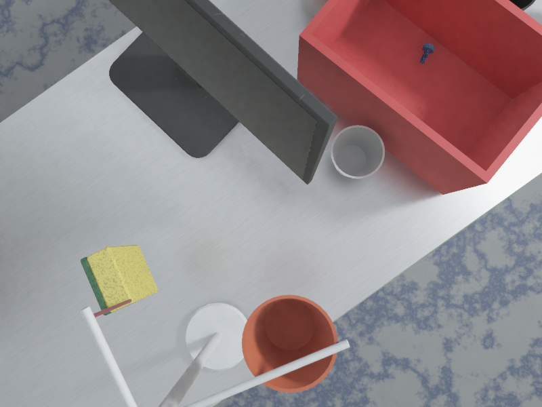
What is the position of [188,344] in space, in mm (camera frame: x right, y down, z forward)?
(-129, 221, 736)

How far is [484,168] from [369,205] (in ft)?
0.654

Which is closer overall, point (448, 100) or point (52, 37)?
point (448, 100)

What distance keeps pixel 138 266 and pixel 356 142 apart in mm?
395

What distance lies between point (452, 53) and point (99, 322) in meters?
0.716

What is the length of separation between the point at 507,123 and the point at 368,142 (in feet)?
0.632

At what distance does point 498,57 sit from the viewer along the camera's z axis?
689 millimetres

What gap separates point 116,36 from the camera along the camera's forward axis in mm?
1441

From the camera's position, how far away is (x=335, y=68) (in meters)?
0.610

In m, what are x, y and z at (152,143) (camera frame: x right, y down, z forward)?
(-0.195, -0.099, 0.774)

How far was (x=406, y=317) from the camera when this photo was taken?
4.440ft

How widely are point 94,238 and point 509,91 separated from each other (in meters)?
0.703

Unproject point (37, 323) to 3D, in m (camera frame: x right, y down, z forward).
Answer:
(-0.378, 0.195, 0.762)

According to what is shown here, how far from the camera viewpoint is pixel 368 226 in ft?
2.465

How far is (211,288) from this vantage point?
2.476 ft

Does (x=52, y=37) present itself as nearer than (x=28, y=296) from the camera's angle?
No

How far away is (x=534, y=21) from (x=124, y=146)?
61.6 centimetres

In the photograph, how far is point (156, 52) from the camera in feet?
2.537

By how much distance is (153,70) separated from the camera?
2.531ft

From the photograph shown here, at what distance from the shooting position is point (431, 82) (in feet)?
2.492
